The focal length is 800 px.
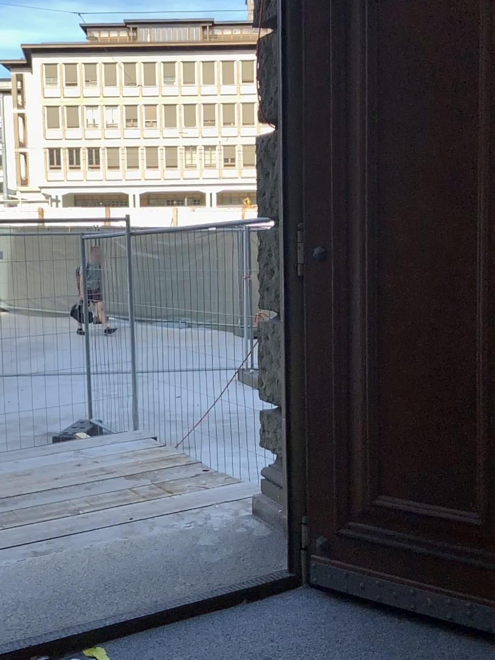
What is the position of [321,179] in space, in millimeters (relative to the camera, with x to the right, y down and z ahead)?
(315, -641, 3402)

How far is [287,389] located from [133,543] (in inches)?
47.9

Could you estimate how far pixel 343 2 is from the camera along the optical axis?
3262 millimetres

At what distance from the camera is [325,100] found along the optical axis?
3362 mm

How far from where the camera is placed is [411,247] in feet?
10.5

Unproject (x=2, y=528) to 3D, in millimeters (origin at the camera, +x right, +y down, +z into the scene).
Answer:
(-1341, 1086, 4398)

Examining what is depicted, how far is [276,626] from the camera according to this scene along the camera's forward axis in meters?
3.30

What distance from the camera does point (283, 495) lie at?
3.69 meters

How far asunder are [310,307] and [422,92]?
100 cm

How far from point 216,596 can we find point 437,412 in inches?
49.2

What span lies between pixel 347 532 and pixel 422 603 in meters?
0.41

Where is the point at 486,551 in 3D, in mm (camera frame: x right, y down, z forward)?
(922, 852, 3158)

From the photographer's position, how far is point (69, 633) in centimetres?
320

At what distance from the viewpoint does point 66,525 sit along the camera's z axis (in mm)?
4449

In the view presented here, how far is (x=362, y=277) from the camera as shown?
333 cm

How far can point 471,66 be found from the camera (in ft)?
9.77
